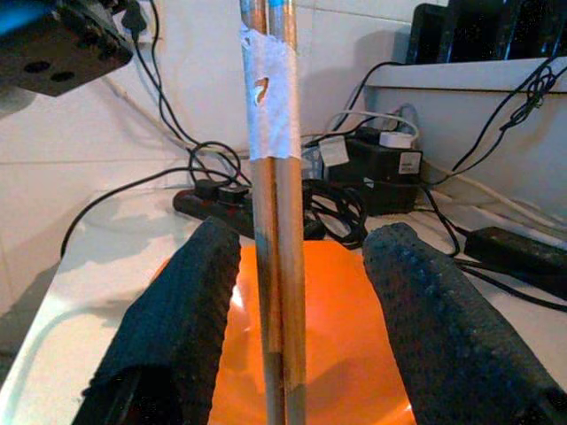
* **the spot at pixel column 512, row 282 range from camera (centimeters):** 39.1
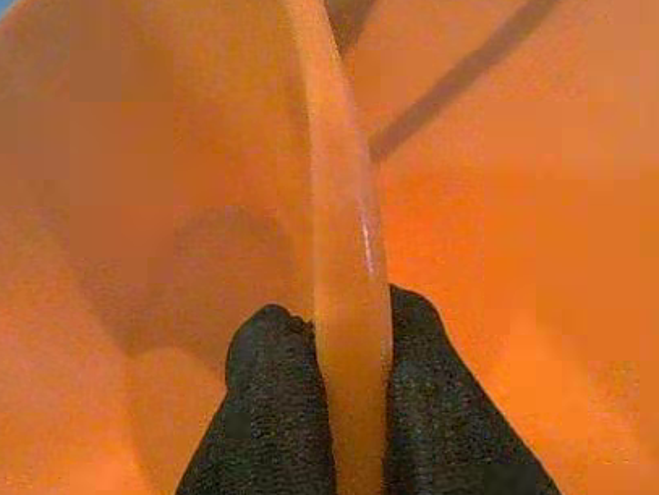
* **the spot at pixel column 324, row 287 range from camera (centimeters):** 7.6
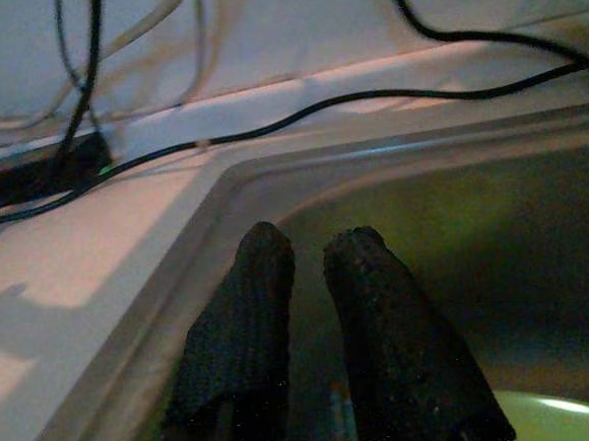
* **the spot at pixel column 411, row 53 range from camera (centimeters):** 29.6
